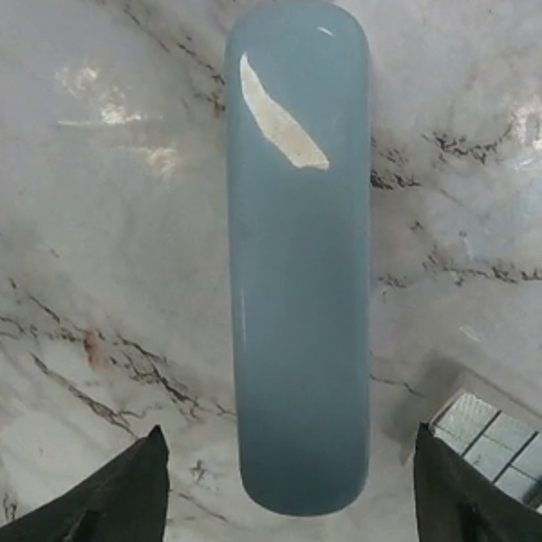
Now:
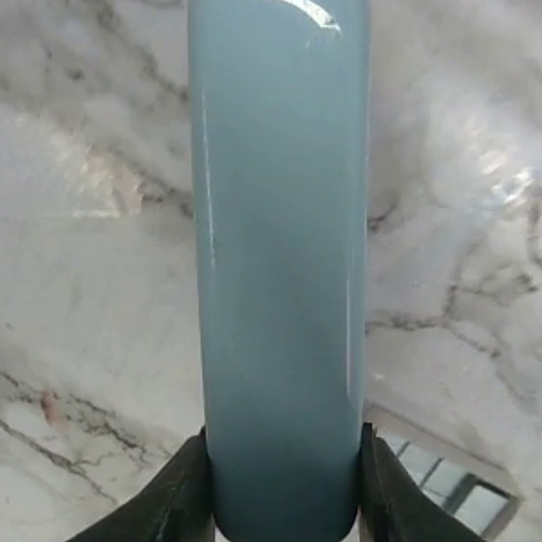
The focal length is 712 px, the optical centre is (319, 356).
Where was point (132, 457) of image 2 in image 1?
[182, 411]
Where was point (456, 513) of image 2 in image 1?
out of view
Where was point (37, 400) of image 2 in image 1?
[80, 339]
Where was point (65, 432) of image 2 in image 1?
[109, 378]
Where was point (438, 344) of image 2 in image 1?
out of view
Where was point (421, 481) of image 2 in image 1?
[509, 461]
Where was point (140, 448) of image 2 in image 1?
[191, 402]
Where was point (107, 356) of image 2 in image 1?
[162, 293]
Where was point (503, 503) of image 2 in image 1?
out of view
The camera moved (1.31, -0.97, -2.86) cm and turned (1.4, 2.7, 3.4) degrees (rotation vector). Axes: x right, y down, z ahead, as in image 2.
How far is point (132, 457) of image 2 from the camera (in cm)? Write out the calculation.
Match in image 1: (182, 411)
Lens distortion: small
Without the rotation = (182, 411) rotated by (-1.4, -2.7, -3.4) degrees = (151, 438)
Disparity in x = 151 - 132 = 19 px
Pixels from centre = 151 - 319 = -168 px
Depth = (focal length * move right - pixels from centre * move ahead) / disparity = (712 * 1.31 - (-168) * (-2.86)) / 19 = (932.72 - 480.48) / 19 = 452.24 / 19 = 23.8 cm
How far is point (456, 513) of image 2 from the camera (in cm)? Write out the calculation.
Match in image 1: out of view, so can't triangulate
Depth by eye: about 22.9 cm
